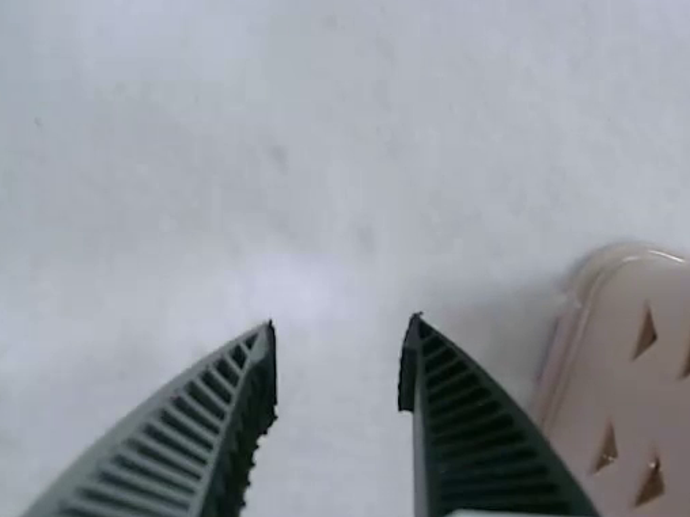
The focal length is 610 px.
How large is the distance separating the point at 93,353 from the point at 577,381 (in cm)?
12.4

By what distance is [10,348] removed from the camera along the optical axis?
0.500ft

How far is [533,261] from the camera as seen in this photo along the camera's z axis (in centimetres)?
17.0

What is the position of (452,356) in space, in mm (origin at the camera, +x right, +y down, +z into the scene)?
(21, 19, 120)

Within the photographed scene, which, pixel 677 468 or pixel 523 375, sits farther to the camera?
pixel 523 375

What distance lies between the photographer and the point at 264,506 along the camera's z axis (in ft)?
0.539

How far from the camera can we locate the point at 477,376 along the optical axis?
113 millimetres

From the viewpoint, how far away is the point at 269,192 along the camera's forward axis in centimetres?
15.9

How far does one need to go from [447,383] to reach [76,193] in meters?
0.103

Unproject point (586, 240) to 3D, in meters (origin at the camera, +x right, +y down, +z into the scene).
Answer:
(0.066, -0.005, 0.172)

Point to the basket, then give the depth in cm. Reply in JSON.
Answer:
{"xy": [651, 369], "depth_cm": 13.6}

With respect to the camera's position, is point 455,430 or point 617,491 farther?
point 617,491

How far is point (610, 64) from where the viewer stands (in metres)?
0.169

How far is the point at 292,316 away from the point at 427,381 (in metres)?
0.058

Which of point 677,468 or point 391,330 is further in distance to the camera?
point 391,330

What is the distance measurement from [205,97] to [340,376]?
81 millimetres

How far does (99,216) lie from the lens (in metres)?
0.153

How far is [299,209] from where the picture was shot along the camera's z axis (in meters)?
0.160
